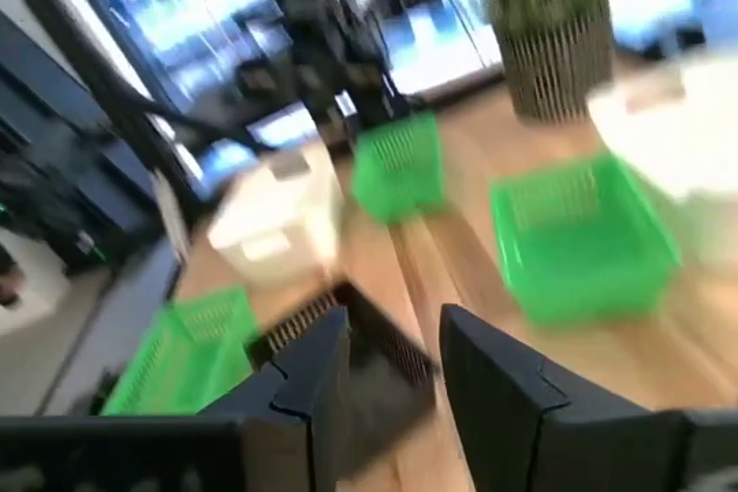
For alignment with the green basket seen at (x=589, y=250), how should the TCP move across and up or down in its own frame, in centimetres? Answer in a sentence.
The alignment correction needed for the green basket seen at (x=589, y=250) in the tool frame is 19.6cm right and 8.2cm down.
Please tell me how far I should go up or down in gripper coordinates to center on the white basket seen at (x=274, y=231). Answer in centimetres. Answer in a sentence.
The up/down move of the end effector in its own frame that lines it up with the white basket seen at (x=274, y=231) is 9.5cm down.
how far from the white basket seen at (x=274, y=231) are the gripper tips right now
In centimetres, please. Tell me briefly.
Estimated at 38.0cm.
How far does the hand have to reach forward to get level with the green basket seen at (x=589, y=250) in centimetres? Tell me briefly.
About 26.6cm.
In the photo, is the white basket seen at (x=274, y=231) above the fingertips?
Yes.
